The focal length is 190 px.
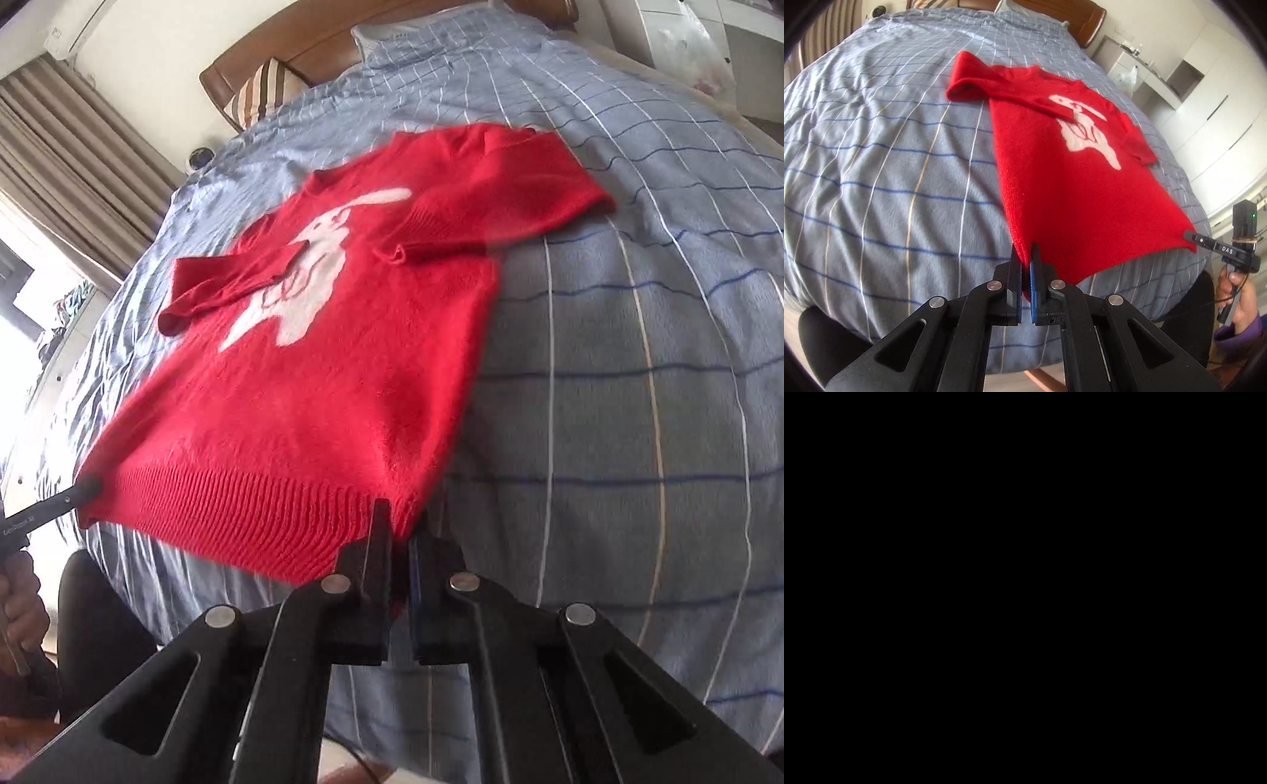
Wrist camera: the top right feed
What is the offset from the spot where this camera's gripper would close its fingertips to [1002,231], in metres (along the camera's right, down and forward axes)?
(-0.018, -0.007, 0.032)

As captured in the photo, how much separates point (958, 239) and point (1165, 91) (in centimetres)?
230.9

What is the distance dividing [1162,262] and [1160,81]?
6.650ft

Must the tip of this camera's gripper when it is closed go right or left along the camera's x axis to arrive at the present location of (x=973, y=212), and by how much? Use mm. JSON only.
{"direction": "left", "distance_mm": 43}

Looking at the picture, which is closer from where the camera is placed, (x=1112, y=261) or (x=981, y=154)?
(x=1112, y=261)

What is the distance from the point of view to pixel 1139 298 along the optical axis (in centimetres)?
20.4

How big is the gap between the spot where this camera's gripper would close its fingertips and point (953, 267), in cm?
6.0

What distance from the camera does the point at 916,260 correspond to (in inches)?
5.05

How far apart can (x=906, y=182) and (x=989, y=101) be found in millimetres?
173

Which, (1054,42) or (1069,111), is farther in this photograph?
(1054,42)

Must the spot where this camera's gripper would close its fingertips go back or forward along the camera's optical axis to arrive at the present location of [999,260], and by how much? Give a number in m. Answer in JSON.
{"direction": "forward", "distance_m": 0.022}

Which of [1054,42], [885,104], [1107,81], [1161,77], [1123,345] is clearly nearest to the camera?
[1123,345]

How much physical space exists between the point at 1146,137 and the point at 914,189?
1.876 feet

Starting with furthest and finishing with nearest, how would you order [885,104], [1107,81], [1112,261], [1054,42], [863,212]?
[1054,42] → [1107,81] → [885,104] → [1112,261] → [863,212]

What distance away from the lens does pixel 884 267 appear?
0.115m

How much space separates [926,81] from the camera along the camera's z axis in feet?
0.766

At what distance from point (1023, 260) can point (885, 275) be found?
117 millimetres

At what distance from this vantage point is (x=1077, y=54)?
0.802 metres

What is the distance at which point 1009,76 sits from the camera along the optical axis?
0.325 m

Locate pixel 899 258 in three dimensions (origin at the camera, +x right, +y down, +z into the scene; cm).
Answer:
(-10.1, 4.8, 12.3)

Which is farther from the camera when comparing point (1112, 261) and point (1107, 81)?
point (1107, 81)

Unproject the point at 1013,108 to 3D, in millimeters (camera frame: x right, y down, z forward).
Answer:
(-14, -132, 246)

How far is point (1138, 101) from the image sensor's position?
1.930 metres

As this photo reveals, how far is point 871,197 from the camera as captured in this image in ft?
0.419

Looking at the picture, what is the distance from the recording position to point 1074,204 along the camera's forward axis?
0.632ft

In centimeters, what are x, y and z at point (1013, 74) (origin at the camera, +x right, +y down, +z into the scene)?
(-2.2, -26.9, 33.5)

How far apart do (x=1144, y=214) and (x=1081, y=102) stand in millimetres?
281
